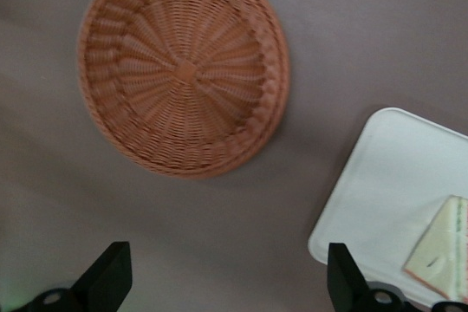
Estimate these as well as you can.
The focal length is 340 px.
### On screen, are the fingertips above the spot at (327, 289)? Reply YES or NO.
YES

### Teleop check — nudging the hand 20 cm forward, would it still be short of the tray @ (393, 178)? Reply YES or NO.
YES

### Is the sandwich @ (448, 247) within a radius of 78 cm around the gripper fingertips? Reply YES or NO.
YES

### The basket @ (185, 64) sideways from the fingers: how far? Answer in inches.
3.5 to the left

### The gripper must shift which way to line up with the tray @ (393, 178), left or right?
right

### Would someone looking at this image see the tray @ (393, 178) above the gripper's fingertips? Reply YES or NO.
YES

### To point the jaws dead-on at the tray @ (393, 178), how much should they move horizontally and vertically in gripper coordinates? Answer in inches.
8.4 to the right; 2.4 down

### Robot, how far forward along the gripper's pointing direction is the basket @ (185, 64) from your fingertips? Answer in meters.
0.339

